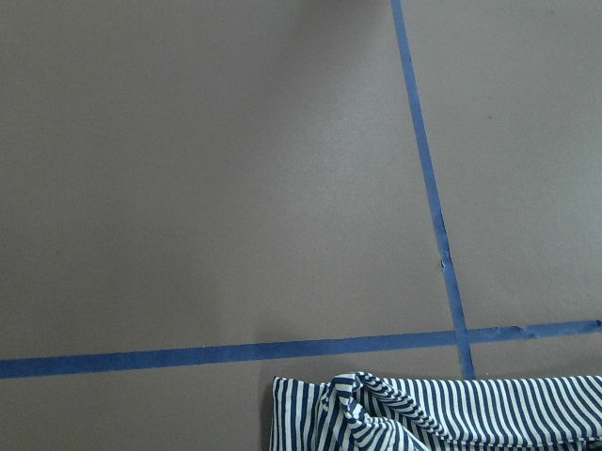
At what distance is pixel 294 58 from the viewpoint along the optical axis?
35.3 cm

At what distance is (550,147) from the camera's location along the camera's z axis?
0.39m

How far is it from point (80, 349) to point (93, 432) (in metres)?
0.05

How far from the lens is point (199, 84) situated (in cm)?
32.4

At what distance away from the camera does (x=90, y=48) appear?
31.2 cm

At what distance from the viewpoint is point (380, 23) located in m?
0.39

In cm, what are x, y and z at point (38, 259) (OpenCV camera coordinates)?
(-15.6, 1.9, 25.9)

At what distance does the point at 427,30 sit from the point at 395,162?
0.15 meters

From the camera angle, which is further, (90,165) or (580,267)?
(580,267)

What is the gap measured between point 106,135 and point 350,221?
17.8cm

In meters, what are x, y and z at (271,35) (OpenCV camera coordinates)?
(-0.024, -0.157, 0.355)

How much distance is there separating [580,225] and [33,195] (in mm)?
418

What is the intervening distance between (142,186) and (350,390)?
186 millimetres

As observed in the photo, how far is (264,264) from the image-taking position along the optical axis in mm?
293

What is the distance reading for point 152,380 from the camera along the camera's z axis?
10.01 inches

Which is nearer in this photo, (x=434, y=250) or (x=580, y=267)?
(x=434, y=250)

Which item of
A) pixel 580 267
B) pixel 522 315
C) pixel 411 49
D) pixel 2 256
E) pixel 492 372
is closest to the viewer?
pixel 2 256

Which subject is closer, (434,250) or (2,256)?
(2,256)

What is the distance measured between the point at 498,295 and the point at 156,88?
0.29m

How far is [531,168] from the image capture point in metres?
0.38

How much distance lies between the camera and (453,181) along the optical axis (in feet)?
1.16

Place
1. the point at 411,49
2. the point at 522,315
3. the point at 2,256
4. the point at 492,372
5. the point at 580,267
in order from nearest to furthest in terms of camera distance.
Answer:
the point at 2,256
the point at 492,372
the point at 522,315
the point at 580,267
the point at 411,49

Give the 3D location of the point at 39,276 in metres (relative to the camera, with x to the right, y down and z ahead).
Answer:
(-0.154, 0.029, 0.256)
